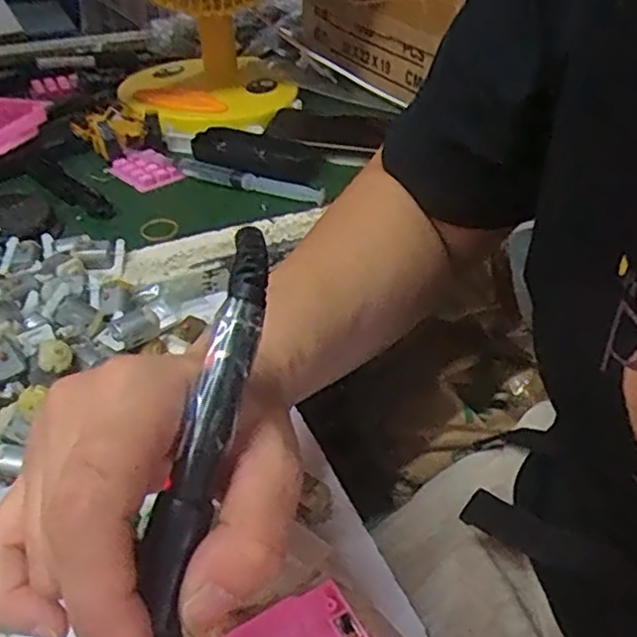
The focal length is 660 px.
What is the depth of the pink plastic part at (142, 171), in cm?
59.7
